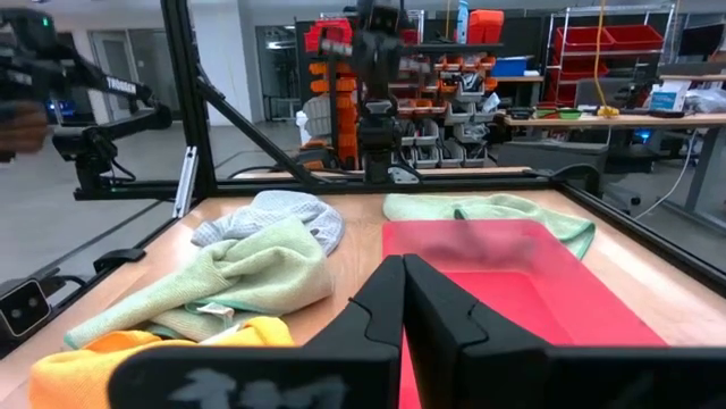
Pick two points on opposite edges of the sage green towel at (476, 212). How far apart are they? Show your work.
True size ~ 32.8 cm
Edges: (389, 194), (593, 236)
Apparent size = sqrt((593 - 389)**2 + (236 - 194)**2) = 208 px
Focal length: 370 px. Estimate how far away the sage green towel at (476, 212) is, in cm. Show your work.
Depth = focal length * true size / apparent size = 370 * 32.8 / 208 = 58.3 cm
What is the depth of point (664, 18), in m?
4.440
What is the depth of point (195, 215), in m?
0.668
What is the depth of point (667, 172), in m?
3.173
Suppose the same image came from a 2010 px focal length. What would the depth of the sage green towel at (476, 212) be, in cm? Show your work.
Depth = focal length * true size / apparent size = 2010 * 32.8 / 208 = 317.0 cm
